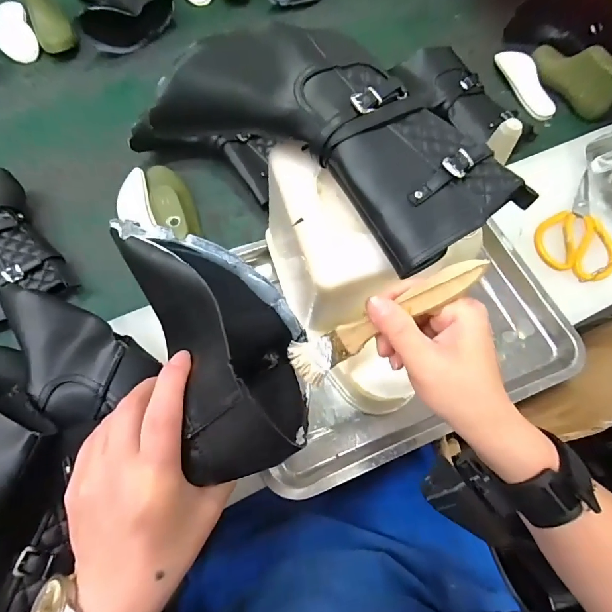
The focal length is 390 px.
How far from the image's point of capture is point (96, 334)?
1.174 ft

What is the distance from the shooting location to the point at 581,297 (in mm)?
590

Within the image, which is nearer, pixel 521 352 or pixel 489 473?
pixel 489 473

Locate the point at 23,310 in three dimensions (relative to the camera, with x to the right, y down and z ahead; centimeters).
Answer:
(-26.1, 0.4, 36.0)

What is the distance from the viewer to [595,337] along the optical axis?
560mm

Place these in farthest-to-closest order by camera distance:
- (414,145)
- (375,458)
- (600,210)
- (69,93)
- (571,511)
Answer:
(69,93) → (600,210) → (375,458) → (414,145) → (571,511)

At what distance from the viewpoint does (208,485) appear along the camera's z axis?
9.09 inches

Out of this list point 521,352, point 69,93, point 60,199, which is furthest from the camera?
point 69,93

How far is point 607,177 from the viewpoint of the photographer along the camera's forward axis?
1.820 ft

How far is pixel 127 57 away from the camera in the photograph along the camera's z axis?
741 millimetres

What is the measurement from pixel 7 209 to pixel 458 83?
0.708 metres

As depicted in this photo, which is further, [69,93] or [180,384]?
[69,93]

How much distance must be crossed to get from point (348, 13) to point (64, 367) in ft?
2.960

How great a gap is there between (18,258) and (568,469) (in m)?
0.615

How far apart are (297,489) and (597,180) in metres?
0.584

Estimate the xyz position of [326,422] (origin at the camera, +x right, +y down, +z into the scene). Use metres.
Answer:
(0.022, 0.125, 0.418)

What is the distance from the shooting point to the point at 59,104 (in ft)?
2.258

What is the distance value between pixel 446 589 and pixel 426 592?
0.021 metres

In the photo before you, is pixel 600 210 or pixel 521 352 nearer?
pixel 521 352

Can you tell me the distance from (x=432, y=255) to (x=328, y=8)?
2.684 feet

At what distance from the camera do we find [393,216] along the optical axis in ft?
0.954

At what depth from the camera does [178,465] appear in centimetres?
21.2

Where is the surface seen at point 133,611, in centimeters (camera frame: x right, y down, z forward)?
(-8.9, 15.7, 20.1)
